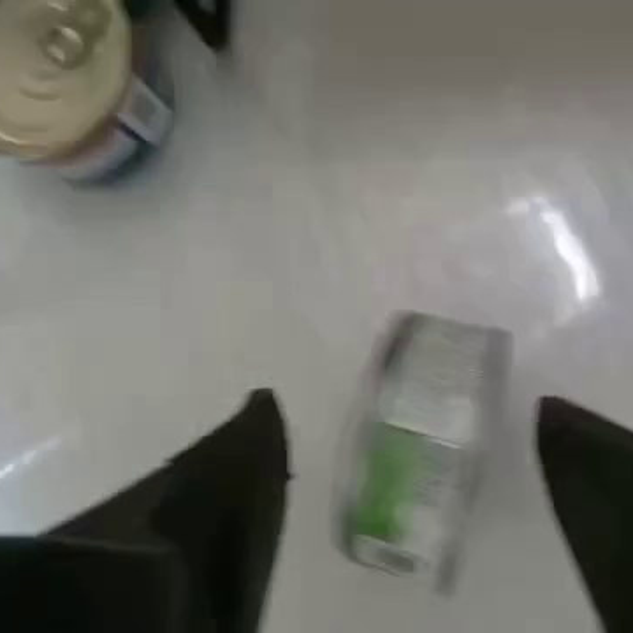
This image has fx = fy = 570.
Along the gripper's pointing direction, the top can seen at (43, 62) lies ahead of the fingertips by 16.2cm.
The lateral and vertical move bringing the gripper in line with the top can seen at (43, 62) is 14.6cm to the left and 7.5cm up.
